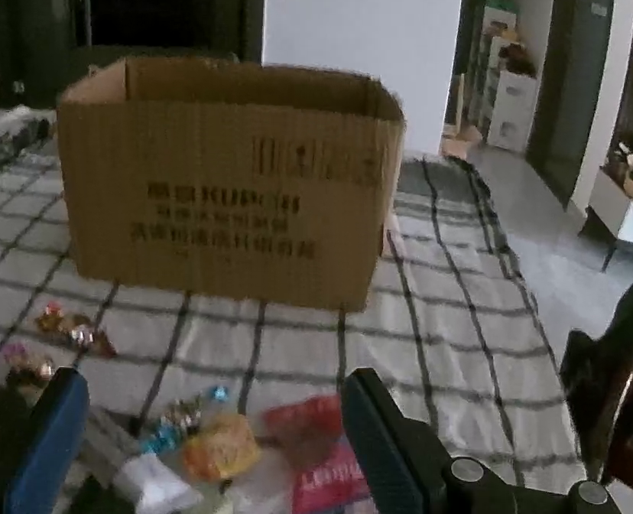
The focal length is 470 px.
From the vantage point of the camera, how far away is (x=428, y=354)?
0.334m

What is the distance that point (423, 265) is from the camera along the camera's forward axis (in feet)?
1.432

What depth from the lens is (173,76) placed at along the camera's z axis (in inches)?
15.45

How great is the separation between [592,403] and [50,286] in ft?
1.621

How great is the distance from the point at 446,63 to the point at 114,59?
3.279 ft

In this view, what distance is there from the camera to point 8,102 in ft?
5.413

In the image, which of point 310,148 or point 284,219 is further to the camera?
point 284,219

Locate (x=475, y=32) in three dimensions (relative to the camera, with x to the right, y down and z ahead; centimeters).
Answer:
(144.7, -186.1, 356.1)

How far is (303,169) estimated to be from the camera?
0.966 ft

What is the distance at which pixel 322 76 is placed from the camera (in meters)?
0.399

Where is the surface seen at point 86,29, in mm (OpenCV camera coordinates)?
(-820, -858, 1454)

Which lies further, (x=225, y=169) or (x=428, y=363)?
(x=428, y=363)

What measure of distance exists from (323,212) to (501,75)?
11.145ft

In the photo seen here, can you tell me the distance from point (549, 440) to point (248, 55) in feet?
4.552

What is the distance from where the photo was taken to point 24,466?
6.8cm

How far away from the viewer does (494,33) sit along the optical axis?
346.2 centimetres

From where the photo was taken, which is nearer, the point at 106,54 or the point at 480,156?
the point at 106,54

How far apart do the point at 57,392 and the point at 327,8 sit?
4.679ft

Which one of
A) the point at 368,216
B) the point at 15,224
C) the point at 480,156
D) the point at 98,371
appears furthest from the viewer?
the point at 480,156

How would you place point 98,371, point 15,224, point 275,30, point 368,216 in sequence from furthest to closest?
point 275,30
point 15,224
point 368,216
point 98,371

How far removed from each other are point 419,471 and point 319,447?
0.540ft

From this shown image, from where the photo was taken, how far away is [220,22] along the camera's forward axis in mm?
1469

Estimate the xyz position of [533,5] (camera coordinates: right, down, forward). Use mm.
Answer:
(1841, -1930, 3108)
